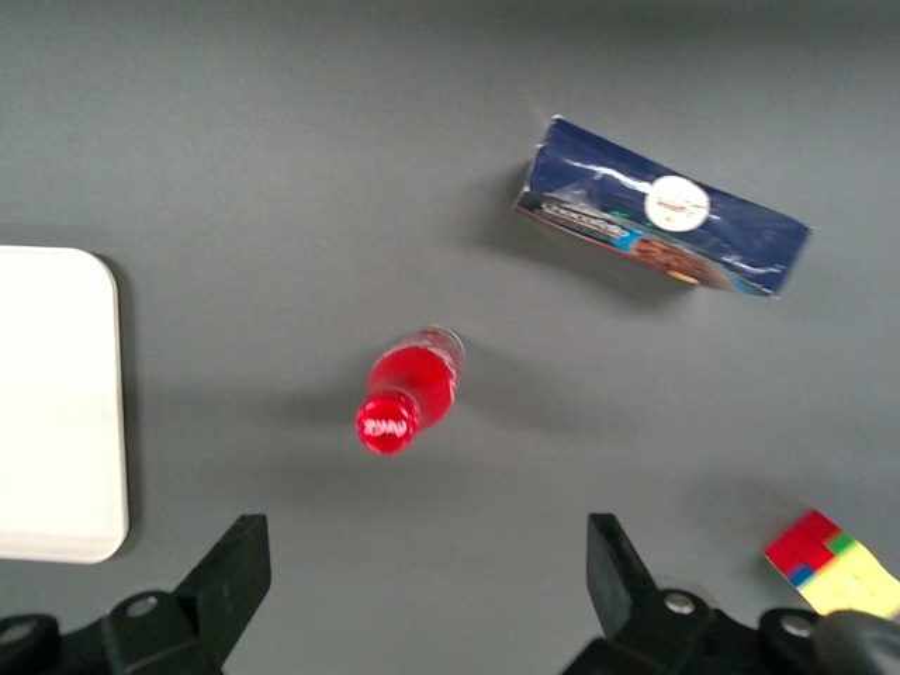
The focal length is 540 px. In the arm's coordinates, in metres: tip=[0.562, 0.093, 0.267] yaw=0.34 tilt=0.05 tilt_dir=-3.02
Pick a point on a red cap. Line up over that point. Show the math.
Red cap: pixel (388, 415)
Going straight down, the gripper lands at: (454, 392)
Gap right in the image: about -0.026 m
Gap up in the image: about 0.006 m, after correcting for the viewing angle (in raw pixels, the point is below the landing spot)
Image right, in the arm's axes = (cos(yaw), sin(yaw)) = (cos(0.34), sin(0.34)) = (0.943, 0.333)
Image up, in the arm's axes = (-sin(yaw), cos(yaw)) = (-0.333, 0.943)
Move = gap right * image right + gap up * image up = -0.026 * (0.943, 0.333) + 0.006 * (-0.333, 0.943) = (-0.027, -0.003) m
Goal = tip + move = (0.562, 0.093) + (-0.027, -0.003) = (0.535, 0.090) m
Distance to move = sqrt((-0.027)^2 + (-0.003)^2) = 0.027 m
Lined up before the move (within 0.02 m)? 0.027 >= 0.02, so no
